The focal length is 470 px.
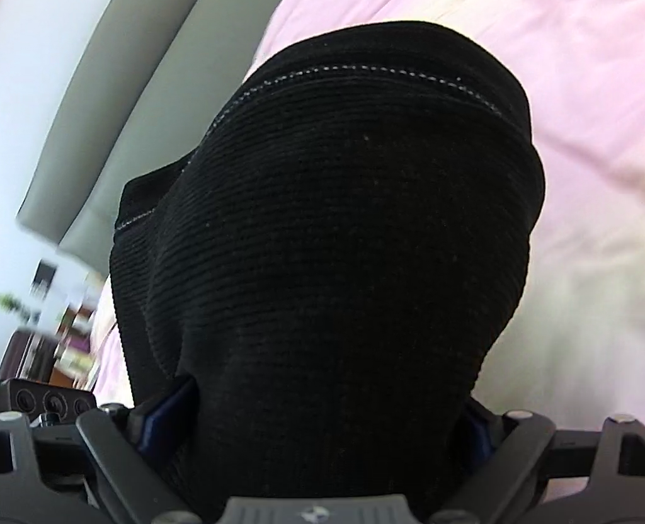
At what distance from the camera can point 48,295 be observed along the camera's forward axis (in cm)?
200.8

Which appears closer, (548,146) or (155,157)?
(548,146)

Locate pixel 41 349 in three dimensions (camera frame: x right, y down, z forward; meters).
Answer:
(-1.453, 0.445, 2.094)

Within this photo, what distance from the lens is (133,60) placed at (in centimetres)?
120.8

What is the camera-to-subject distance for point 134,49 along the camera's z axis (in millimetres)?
1190

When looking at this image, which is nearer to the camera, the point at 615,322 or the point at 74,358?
the point at 615,322

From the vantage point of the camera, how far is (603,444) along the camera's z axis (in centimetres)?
7.4

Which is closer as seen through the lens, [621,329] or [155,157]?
[621,329]

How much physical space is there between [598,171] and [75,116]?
4.929ft

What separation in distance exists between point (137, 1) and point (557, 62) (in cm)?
119.7

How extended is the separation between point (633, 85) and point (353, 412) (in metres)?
0.328

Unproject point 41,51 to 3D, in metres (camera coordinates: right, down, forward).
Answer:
(-0.942, -0.714, 1.260)

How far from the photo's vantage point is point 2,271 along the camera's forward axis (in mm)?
1877

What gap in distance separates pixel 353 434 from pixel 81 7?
1.591 meters

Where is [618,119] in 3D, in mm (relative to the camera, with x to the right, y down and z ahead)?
(211, -103, 278)

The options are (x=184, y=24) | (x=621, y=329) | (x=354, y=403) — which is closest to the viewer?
(x=354, y=403)

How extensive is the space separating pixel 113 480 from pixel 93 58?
58.35 inches

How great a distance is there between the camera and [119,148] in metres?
1.361

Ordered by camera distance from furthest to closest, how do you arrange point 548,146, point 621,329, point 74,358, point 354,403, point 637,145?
point 74,358, point 548,146, point 637,145, point 621,329, point 354,403

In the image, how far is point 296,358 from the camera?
0.309 ft

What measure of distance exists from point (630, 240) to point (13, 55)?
5.720 ft

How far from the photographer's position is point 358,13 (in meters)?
0.684

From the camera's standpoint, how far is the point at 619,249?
23.4 cm
